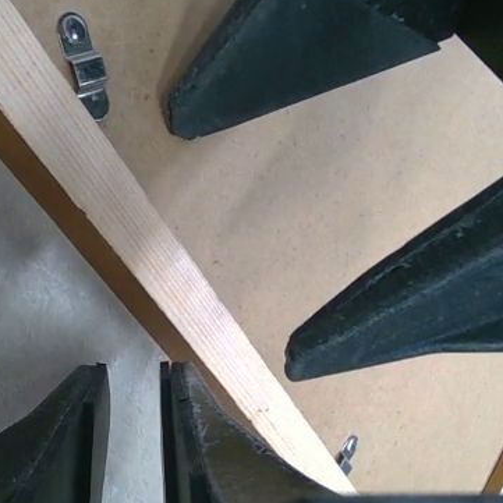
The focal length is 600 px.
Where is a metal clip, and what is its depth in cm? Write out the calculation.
Pixel: (82, 57)
Edges: (69, 13), (104, 119)
Apparent size = √((104 - 69)² + (119 - 13)²) = 112 px
True size ≈ 2.3 cm
Depth = focal length × true size / apparent size = 600 × 2.3 / 112 = 12.3 cm
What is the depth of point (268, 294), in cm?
18.0
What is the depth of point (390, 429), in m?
0.237
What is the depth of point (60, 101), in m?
0.118
